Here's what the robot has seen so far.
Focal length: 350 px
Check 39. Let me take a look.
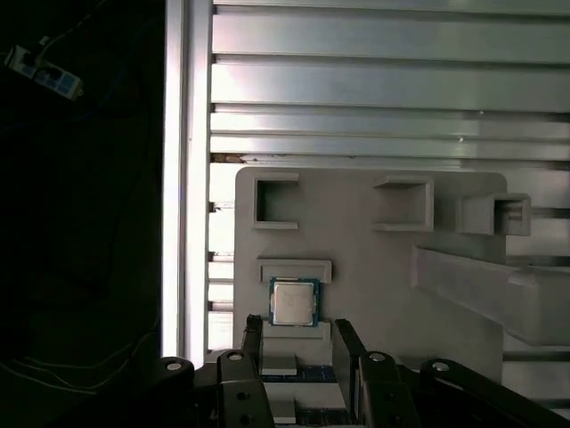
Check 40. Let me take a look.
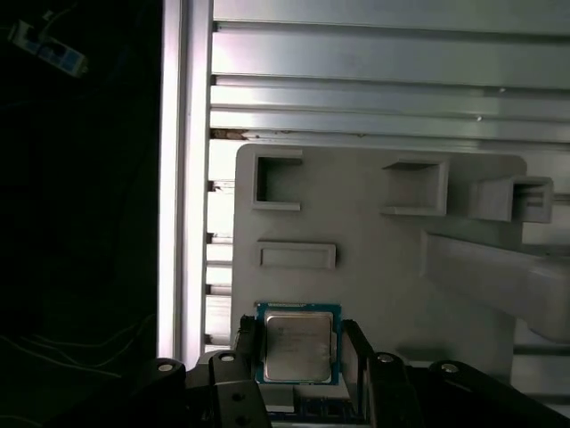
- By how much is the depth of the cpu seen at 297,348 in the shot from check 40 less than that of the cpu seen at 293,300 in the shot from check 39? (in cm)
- 11.2 centimetres
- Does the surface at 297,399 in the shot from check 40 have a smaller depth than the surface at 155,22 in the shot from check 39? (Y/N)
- Y
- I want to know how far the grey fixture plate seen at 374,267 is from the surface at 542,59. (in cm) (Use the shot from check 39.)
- approx. 22.0 centimetres
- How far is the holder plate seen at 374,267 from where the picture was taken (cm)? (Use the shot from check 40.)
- approx. 26.5 centimetres
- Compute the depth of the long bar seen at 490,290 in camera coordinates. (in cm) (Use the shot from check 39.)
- approx. 17.0 centimetres
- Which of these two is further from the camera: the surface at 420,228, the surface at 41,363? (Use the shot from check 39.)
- the surface at 41,363
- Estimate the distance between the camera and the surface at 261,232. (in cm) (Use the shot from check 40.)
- approx. 26.4 centimetres
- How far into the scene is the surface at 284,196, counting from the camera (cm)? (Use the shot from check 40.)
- approx. 26.3 centimetres
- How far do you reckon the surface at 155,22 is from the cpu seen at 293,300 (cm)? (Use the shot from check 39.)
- approx. 116.6 centimetres
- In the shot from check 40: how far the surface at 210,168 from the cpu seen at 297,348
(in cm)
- approx. 16.3 centimetres
